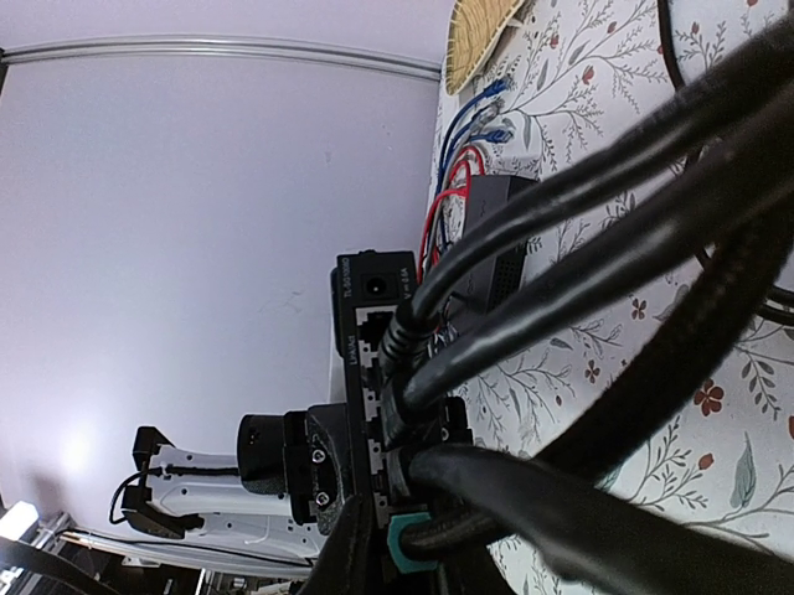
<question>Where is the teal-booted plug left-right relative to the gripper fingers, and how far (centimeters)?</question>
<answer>0.1 to the left</answer>
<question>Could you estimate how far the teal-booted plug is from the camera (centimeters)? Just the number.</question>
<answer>6.4</answer>
